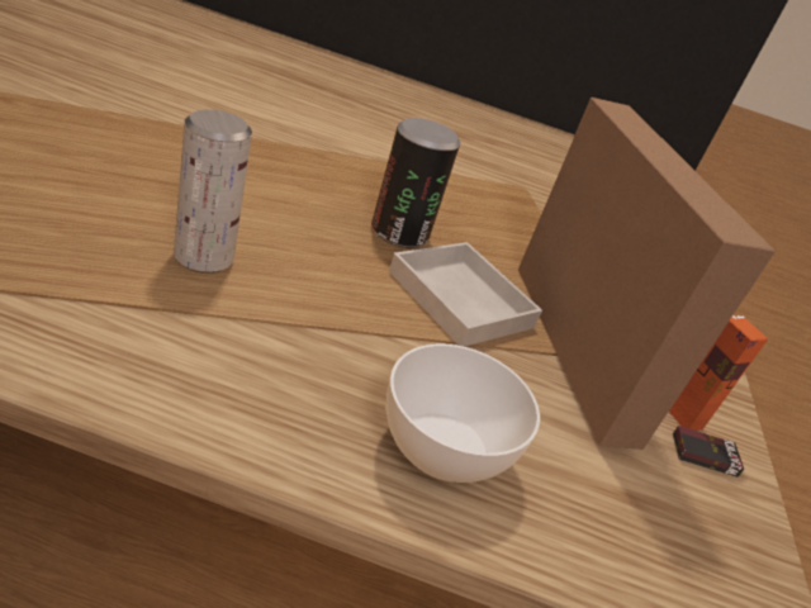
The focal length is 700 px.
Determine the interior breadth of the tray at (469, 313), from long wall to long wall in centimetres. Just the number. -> 9
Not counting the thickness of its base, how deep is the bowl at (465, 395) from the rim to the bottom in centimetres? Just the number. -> 5
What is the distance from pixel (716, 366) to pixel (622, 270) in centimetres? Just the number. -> 12
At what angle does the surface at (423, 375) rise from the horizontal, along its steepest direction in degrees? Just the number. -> 71
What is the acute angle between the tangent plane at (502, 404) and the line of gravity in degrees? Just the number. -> 19
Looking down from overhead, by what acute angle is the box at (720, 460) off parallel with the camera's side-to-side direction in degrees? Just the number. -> 9
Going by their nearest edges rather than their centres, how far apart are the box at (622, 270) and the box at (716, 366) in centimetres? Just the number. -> 5
